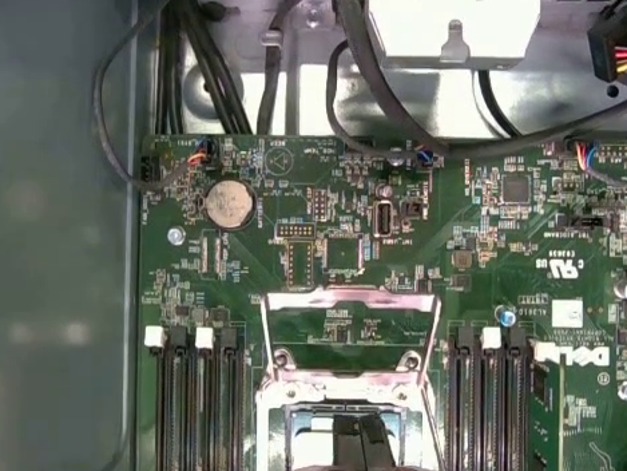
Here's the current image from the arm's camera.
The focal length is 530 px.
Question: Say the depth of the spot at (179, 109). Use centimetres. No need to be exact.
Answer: Somewhere near 24 centimetres.

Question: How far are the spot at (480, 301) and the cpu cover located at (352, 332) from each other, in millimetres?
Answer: About 57 millimetres.

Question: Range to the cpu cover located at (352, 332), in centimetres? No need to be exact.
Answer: About 23 centimetres from the camera.

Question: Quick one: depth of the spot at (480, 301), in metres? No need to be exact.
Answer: Estimated at 0.23 metres.

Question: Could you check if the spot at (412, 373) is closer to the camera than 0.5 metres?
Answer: Yes.

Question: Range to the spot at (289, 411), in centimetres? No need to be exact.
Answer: I'd say 23 centimetres.

